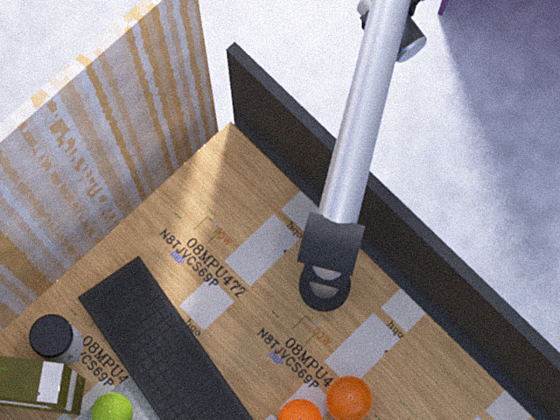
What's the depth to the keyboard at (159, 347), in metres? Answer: 2.01 meters
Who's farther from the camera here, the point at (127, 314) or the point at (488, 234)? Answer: the point at (488, 234)
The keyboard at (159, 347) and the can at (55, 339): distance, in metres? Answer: 0.19 meters
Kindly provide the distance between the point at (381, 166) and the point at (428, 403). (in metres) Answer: 1.02 meters
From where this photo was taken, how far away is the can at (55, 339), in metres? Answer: 1.92 meters
